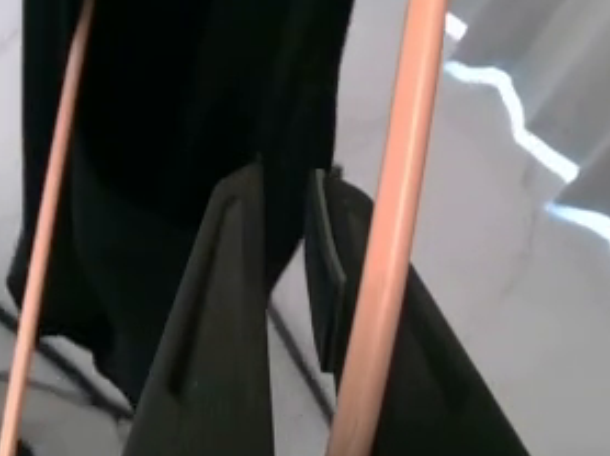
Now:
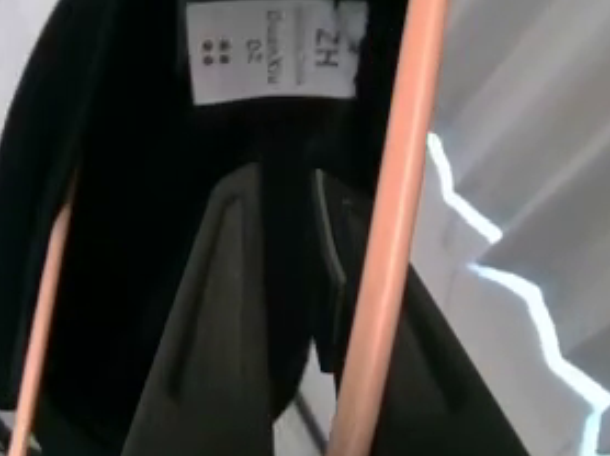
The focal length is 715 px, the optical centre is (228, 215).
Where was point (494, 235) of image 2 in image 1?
[570, 174]
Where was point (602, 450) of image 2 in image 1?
out of view
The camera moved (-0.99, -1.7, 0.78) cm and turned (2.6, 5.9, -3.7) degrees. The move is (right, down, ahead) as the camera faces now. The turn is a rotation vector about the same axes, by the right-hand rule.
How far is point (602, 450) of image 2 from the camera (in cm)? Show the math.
Match in image 1: out of view, so can't triangulate
Depth by eye ≈ 128.3 cm
